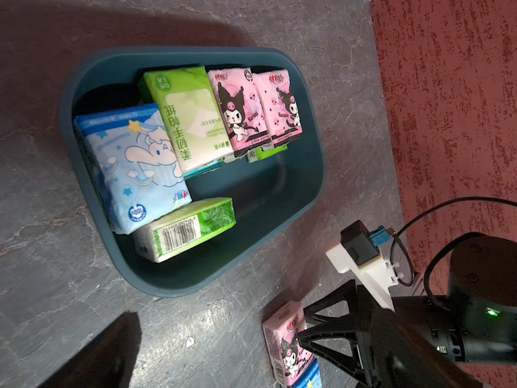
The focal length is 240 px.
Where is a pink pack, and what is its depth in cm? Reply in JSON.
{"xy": [231, 81], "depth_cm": 22.1}
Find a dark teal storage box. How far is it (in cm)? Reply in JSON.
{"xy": [274, 188], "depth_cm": 32.6}
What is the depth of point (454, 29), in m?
0.540
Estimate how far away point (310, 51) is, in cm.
41.7
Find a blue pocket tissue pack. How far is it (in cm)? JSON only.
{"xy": [137, 173], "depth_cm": 15.9}
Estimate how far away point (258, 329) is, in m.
0.296
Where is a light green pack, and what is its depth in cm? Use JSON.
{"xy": [180, 88], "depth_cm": 19.0}
